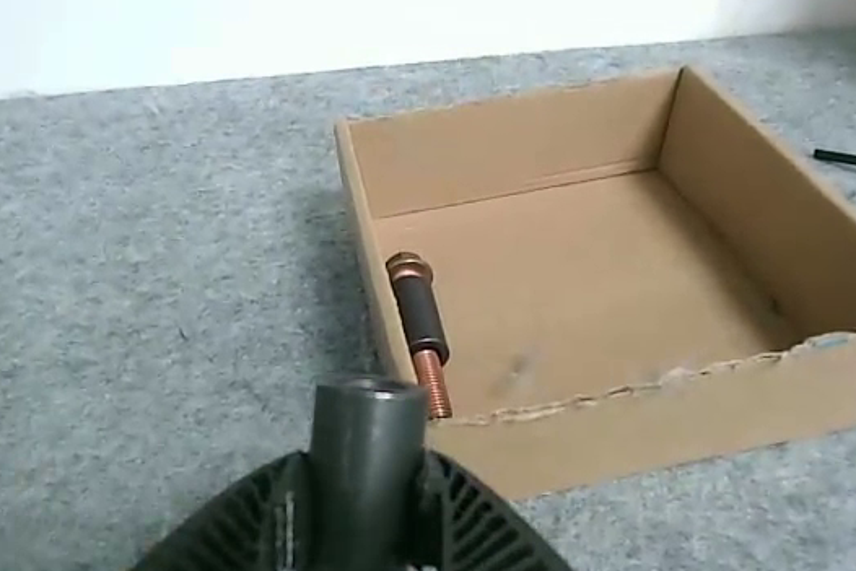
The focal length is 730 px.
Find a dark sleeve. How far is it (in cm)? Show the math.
Location: (355, 422)
Edges: (310, 488), (410, 501)
Span in pixels = √((410 − 310)² + (501 − 488)²) = 101 px
True span ≈ 1.6 cm
Depth = focal length × true span / span in pixels = 730 × 1.6 / 101 = 11.6 cm
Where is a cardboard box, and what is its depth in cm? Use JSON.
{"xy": [640, 407], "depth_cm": 20.0}
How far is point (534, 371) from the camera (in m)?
0.258
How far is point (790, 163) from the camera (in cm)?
25.4
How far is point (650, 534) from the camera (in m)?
0.213
